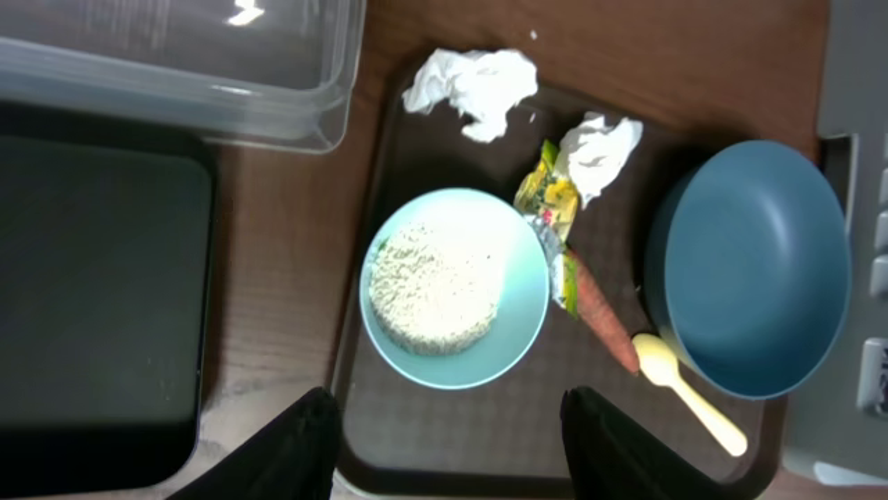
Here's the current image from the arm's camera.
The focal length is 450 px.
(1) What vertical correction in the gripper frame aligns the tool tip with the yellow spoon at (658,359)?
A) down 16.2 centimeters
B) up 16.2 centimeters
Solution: A)
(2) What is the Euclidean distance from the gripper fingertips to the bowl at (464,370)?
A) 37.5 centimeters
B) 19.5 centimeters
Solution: B)
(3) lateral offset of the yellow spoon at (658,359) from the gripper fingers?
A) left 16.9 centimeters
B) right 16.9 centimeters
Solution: B)
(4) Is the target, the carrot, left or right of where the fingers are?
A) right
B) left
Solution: A)
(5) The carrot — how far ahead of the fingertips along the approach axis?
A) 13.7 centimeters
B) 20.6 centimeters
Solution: B)
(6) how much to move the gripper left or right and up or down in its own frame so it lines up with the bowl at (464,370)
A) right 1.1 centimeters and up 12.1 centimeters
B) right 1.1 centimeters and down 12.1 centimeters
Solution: B)
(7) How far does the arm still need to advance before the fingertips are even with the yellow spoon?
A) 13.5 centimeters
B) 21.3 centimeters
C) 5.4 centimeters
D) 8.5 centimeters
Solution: B)
